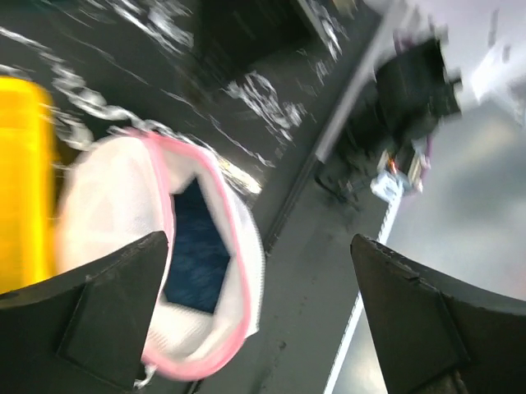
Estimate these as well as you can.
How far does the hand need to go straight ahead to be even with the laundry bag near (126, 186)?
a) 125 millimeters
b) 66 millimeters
b
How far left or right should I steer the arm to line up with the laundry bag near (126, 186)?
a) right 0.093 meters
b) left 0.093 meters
b
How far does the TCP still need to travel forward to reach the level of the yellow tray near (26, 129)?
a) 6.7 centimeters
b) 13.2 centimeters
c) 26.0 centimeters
b
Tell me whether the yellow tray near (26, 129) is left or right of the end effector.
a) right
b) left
b
